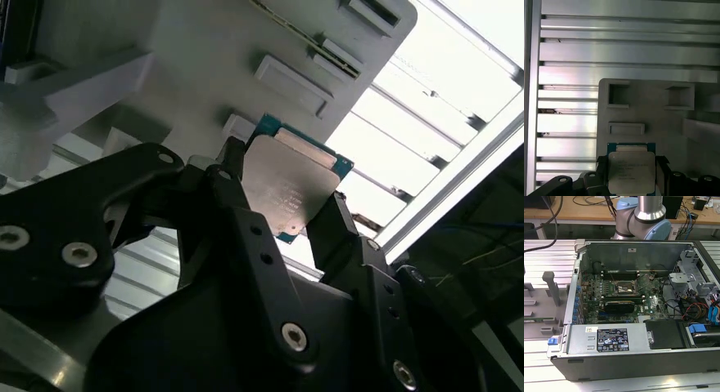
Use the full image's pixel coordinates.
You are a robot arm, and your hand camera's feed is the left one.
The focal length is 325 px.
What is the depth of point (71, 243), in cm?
6.2
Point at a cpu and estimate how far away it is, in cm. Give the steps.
Pixel: (291, 188)
Edges: (245, 153), (322, 205)
Apparent span = sqrt((322 - 245)^2 + (205 - 153)^2) = 93 px
Real span ≈ 4.2 cm
Depth = focal length * real span / apparent span = 325 * 4.2 / 93 = 14.7 cm
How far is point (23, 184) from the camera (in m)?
0.291
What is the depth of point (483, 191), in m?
1.152
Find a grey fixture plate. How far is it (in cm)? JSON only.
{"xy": [205, 57], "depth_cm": 22.7}
